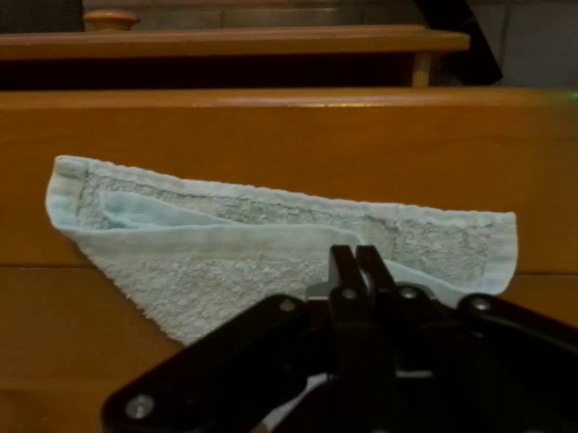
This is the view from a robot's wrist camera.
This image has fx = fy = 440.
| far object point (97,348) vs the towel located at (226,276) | point (97,348) |
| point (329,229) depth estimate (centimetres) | 19.4 |
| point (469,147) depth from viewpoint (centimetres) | 20.2 |
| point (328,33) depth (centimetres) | 30.1 |
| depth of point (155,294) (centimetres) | 20.6 |
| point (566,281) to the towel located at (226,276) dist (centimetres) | 16.4 |
